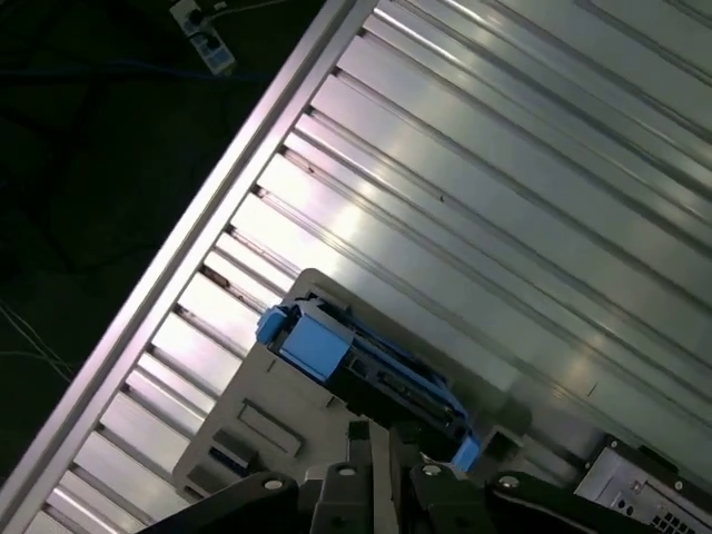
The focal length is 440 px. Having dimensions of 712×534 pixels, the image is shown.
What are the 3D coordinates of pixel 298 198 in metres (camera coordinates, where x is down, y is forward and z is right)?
(-0.061, 0.369, -0.045)

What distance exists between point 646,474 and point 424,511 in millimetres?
296

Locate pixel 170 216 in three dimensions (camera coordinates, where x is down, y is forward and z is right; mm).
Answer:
(-154, 1218, -505)

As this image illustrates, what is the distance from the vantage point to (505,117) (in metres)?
0.36

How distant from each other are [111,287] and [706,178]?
1.30 metres

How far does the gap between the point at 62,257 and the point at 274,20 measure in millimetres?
891

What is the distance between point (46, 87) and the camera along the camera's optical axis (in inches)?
48.26

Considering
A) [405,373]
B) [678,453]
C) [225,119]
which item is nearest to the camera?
[405,373]

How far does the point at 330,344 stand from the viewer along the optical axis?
20.3cm

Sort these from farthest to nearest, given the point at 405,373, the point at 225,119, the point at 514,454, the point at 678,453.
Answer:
the point at 225,119 → the point at 678,453 → the point at 514,454 → the point at 405,373

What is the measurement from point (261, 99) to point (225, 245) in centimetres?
12.7

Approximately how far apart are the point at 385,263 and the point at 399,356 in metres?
0.09

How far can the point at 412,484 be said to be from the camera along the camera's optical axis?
10.8 cm

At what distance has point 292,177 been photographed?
37.0 cm

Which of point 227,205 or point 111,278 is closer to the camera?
point 227,205

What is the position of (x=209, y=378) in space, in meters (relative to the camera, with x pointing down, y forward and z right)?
(0.089, 0.367, -0.119)

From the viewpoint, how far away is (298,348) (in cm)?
20.3

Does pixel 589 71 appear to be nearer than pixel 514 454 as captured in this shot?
No

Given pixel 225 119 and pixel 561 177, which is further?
pixel 225 119

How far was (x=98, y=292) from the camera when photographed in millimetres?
1224

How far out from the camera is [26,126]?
1.20 metres

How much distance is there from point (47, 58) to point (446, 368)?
4.777 feet

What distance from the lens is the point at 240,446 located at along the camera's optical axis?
1.135ft
